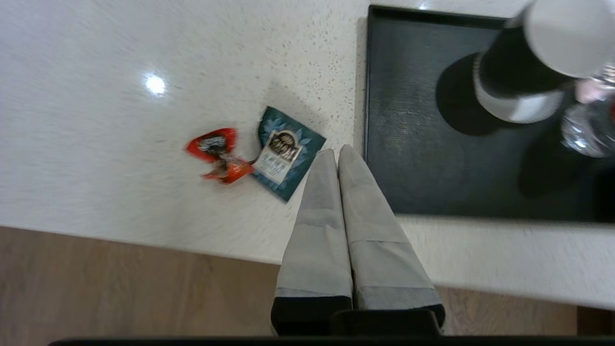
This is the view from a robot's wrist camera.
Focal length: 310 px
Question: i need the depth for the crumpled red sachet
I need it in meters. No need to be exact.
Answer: Around 0.35 m.

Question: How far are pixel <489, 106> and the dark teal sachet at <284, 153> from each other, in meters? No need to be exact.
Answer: Around 0.25 m.

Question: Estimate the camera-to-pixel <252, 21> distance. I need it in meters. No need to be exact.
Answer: Around 0.38 m.

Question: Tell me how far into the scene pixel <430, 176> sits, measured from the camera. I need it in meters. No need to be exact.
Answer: Around 0.37 m.

